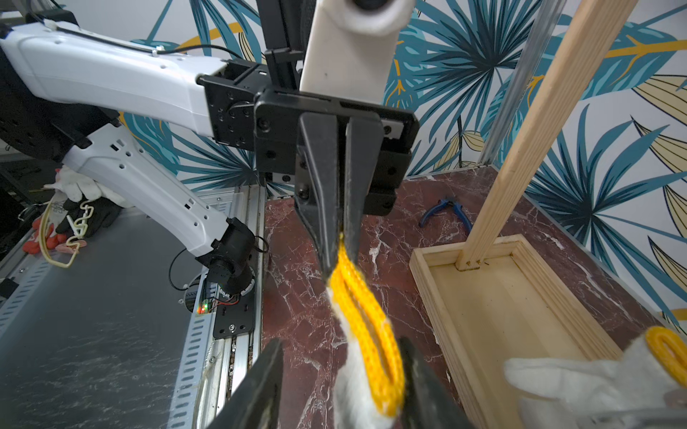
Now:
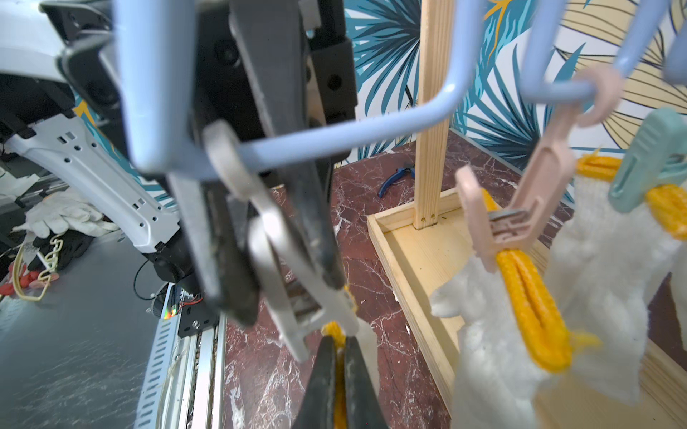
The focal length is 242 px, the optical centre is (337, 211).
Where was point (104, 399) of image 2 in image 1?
[136, 390]
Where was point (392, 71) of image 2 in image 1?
[450, 100]
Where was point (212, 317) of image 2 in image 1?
[248, 323]
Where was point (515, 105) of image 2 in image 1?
[572, 163]
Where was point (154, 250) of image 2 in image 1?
[210, 249]
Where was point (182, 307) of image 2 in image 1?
[216, 306]
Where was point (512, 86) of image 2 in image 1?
[573, 144]
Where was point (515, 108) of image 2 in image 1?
[570, 166]
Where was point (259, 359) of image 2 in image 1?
[296, 379]
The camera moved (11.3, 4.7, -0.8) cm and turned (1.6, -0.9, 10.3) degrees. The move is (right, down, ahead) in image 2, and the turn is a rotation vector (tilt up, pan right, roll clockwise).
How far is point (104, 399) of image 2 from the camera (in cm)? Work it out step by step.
In image 1: (136, 390)
Lens distortion: small, but non-square pixels can throw off triangulation
Depth ≈ 38.4 cm
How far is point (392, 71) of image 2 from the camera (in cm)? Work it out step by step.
In image 1: (450, 100)
Lens distortion: small, but non-square pixels can throw off triangulation
Depth ≈ 68.4 cm
